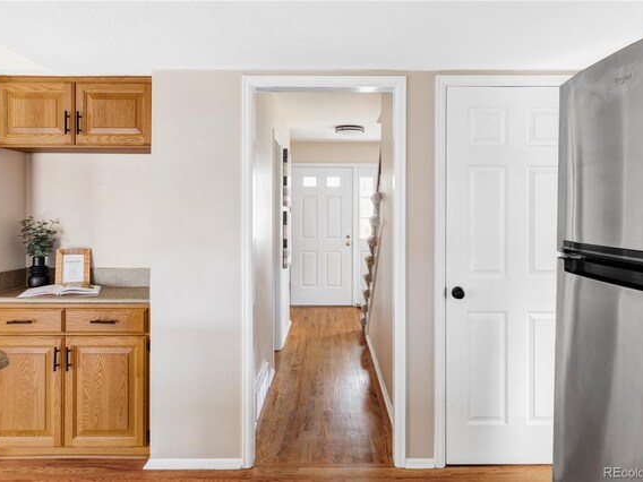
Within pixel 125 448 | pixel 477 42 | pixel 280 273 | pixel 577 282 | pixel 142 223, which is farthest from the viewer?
pixel 280 273

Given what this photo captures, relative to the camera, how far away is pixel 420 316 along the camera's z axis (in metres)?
2.42

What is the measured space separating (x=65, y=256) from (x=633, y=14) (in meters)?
3.26

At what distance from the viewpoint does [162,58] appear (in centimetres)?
225

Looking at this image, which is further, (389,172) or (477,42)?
(389,172)

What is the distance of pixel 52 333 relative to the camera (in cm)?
238

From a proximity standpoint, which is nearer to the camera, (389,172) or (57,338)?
(57,338)

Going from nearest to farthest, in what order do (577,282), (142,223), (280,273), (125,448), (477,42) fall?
(577,282), (477,42), (125,448), (142,223), (280,273)

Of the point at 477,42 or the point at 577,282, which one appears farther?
the point at 477,42

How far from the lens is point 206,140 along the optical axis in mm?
2379

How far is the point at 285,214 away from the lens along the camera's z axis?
4787 mm

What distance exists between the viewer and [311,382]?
3608 mm

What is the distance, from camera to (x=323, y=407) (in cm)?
314

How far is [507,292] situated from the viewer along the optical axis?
2417 millimetres

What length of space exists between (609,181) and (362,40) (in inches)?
57.0

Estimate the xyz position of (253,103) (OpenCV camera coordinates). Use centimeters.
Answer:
(-38, -77, 241)

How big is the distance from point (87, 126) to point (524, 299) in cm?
269

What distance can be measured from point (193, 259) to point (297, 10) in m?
1.36

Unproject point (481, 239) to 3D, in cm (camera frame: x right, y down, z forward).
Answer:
(89, -1, 241)

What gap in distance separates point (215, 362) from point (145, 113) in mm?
1487

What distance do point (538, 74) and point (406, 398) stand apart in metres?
1.93

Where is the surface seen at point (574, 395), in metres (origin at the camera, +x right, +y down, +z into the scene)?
(0.60, 0.37, 1.03)

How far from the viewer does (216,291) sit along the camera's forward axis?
239cm
